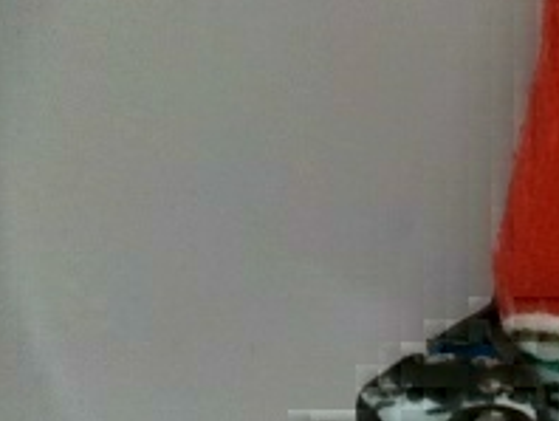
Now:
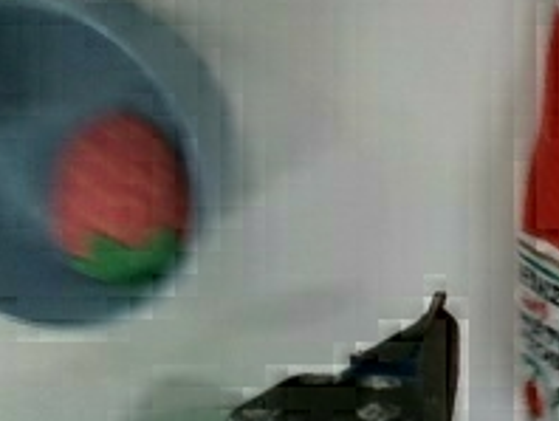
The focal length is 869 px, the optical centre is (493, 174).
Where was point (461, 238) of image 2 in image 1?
out of view
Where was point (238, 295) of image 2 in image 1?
out of view
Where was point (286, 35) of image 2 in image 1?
out of view
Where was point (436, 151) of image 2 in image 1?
out of view
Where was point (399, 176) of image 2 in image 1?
out of view
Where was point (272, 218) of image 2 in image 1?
out of view
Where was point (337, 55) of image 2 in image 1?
out of view
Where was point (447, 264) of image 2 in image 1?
out of view
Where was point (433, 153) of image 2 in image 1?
out of view
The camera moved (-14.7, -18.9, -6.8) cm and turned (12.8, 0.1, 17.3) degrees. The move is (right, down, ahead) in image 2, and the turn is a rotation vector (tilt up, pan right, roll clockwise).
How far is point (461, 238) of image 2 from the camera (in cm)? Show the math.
Same point in image 1: out of view, so can't triangulate
Estimated depth ≈ 29.1 cm
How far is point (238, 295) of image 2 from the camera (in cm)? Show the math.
Same point in image 1: out of view, so can't triangulate
Estimated depth ≈ 29.2 cm
